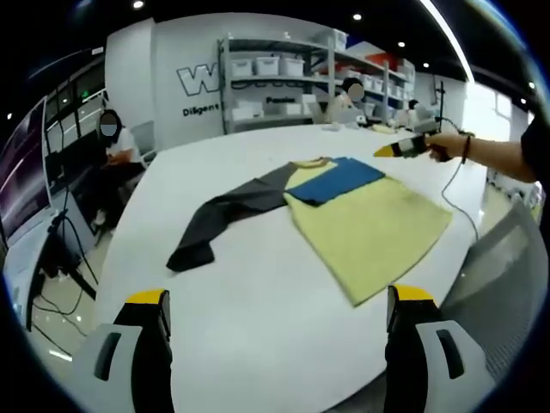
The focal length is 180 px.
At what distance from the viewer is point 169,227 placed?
31.7 cm

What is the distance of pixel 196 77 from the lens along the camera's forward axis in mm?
1900

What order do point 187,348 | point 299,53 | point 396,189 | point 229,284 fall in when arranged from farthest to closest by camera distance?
1. point 299,53
2. point 396,189
3. point 229,284
4. point 187,348

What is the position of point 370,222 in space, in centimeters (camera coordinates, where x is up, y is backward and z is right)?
(-3.0, -30.8, 17.0)

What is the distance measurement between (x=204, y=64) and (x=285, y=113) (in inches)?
56.52

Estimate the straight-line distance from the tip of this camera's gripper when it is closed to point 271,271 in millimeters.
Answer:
118

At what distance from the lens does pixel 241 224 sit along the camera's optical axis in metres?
0.32

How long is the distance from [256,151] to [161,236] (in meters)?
0.49

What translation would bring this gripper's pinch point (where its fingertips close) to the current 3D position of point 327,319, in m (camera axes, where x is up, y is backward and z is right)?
(-0.078, -0.048, 0.058)

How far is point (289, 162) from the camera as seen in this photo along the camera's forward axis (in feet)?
1.82

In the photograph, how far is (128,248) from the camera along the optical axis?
26.2 cm

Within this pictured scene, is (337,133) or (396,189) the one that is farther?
(337,133)

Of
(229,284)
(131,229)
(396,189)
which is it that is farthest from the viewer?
(396,189)

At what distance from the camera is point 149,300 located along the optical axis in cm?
7.3

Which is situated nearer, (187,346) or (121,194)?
(187,346)

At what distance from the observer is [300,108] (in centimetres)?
232.9

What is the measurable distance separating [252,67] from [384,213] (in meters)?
2.37

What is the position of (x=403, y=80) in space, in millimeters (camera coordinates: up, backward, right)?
(3068, -2873, 3051)

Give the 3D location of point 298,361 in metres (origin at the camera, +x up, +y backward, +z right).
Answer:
(-0.156, -0.133, 0.020)

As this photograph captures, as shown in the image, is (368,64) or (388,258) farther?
(368,64)

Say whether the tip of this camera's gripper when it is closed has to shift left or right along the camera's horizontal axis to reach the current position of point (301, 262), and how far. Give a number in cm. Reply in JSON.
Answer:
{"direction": "right", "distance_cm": 3.4}

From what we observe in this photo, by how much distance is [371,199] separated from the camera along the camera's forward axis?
0.37 m

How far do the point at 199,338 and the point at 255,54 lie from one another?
3.10 metres

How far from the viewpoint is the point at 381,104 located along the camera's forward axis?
289.7cm

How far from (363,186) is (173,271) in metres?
0.45

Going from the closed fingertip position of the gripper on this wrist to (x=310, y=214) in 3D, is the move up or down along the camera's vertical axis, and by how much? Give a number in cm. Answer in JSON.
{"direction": "up", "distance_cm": 3.4}

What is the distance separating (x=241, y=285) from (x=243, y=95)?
2.80 metres
